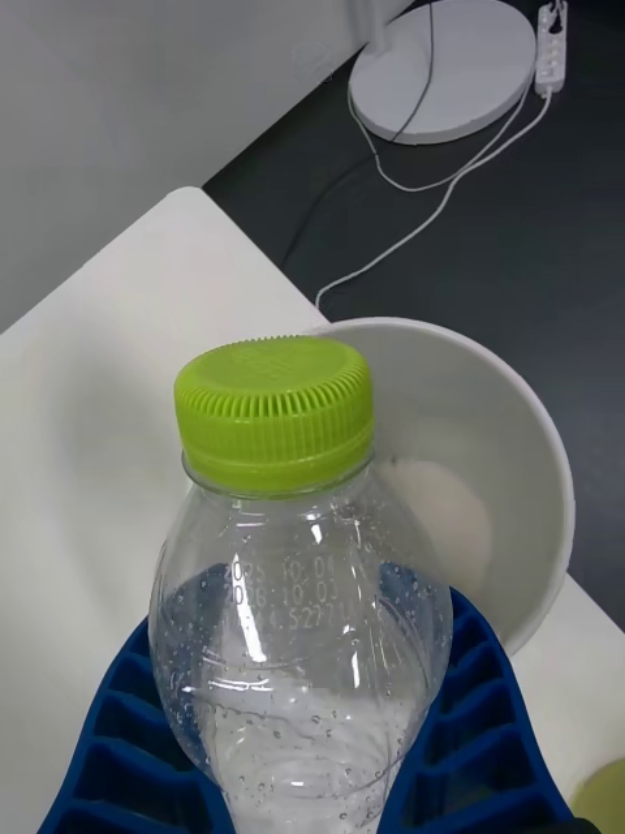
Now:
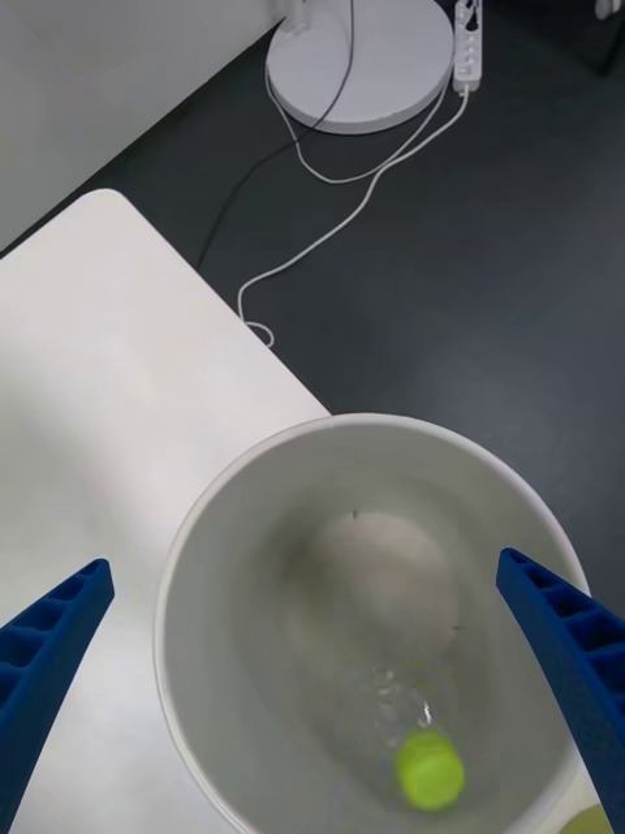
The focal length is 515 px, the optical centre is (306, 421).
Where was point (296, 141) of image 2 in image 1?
[375, 154]
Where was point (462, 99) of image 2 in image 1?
[544, 101]
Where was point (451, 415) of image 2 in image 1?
hidden
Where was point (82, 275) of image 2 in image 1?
[166, 258]
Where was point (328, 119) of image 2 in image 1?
[407, 131]
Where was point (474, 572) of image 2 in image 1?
[502, 504]
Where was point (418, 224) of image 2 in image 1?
[495, 226]
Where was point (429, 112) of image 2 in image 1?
[509, 116]
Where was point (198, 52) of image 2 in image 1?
[286, 80]
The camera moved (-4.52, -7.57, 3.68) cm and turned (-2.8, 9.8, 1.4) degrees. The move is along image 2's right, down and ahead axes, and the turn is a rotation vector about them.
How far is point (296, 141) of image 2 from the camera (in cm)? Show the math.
Same point in image 1: (375, 154)
Lens distortion: small
Without the rotation = (375, 154) rotated by (2.8, -9.8, -1.4) degrees = (280, 123)
Disparity in y = 123 - 141 = -18 px
Pixels from centre = 123 - 421 = -298 px
Depth = (focal length * move down - pixels from centre * move ahead) / disparity = (515 * (-7.57) - (-298) * 3.68) / (-18) = (-3898.55 - (-1096.64)) / (-18) = -2801.91 / (-18) = 155.7 cm
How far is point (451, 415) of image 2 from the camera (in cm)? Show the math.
Same point in image 1: hidden, so can't triangulate
Depth by eye ~ 123.8 cm
